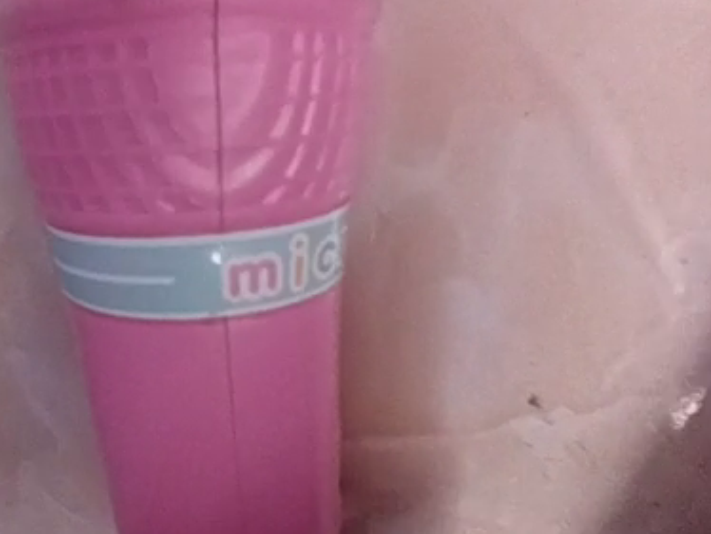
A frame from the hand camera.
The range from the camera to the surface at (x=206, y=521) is 3.0 in.
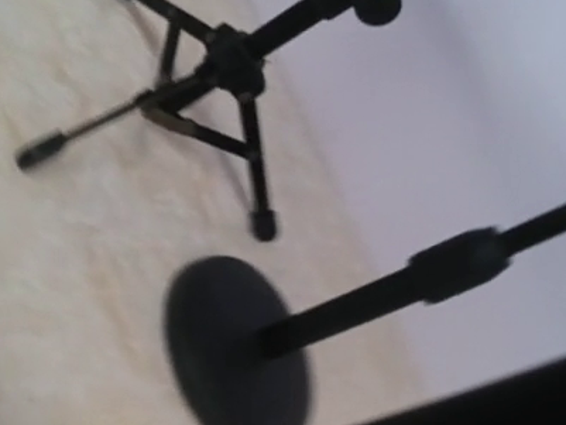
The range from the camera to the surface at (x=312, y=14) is 13.5 in.
